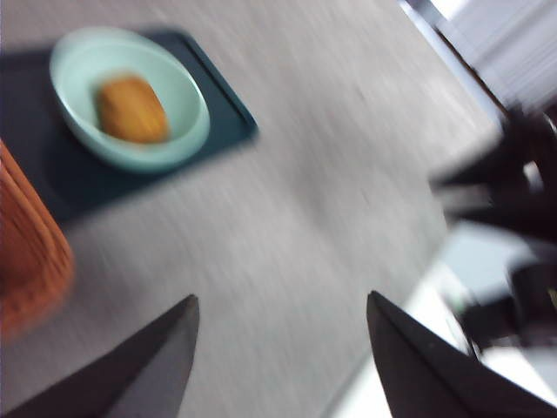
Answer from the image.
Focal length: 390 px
- To slide the tray @ (74, 183) toward the centre of the photo, which side of it should I push, left or right?
[1] left
[2] right
- 1
- Drag the bowl @ (91, 56) horizontally toward the nearest side edge of the frame. Which of its sides is at the front, right or left?
[1] right
[2] left
- 2
- To centre the bowl @ (91, 56) by extending the frame, which side should I extend, left or right?
[1] left
[2] right
- 1
- If you counted objects on each side of the photo's vertical midline, which side's count, left or right, would leave out the tray @ (74, 183)?
[1] right
[2] left
- 1
